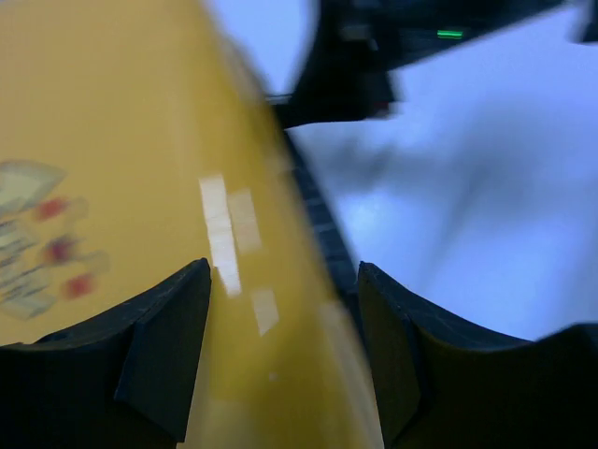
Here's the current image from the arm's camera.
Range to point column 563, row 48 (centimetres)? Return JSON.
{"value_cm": 39.1}
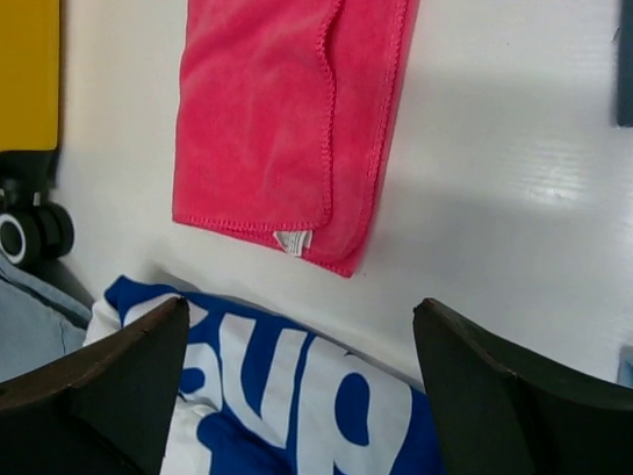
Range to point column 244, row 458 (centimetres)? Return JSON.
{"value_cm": 30.3}
